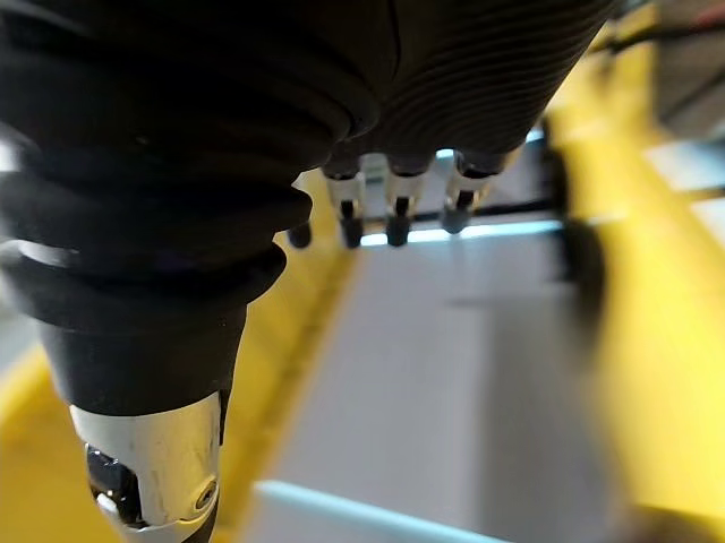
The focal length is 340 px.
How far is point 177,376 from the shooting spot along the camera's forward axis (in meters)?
0.069

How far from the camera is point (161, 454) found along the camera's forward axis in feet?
0.246

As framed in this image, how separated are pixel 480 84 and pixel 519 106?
1.5 centimetres

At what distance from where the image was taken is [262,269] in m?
0.071

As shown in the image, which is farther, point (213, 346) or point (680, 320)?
point (680, 320)

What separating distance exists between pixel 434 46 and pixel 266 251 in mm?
52

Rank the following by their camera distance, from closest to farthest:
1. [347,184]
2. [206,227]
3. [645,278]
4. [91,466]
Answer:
[206,227] < [91,466] < [347,184] < [645,278]

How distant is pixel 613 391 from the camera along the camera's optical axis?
9.80 inches

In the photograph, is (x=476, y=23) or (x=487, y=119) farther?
(x=487, y=119)

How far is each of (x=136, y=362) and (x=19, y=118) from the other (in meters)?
0.043

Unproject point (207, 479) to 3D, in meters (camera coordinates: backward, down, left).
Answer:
(-0.087, 0.049, 0.037)

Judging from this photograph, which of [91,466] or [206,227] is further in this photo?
[91,466]

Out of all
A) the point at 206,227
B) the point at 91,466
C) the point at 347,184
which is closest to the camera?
the point at 206,227

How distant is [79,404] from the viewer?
2.68 inches

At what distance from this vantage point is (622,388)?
23.6cm

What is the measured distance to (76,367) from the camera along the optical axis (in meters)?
0.065

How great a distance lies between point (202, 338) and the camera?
0.223 ft

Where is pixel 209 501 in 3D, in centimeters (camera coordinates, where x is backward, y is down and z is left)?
(-9.1, 5.6, 3.8)

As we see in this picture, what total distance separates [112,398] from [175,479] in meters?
0.026

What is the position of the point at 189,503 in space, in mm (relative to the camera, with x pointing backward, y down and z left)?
(-84, 53, 40)

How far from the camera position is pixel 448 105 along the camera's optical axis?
0.276 feet

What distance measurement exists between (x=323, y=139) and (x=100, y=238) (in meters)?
0.040

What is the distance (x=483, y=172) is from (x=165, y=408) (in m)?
0.128
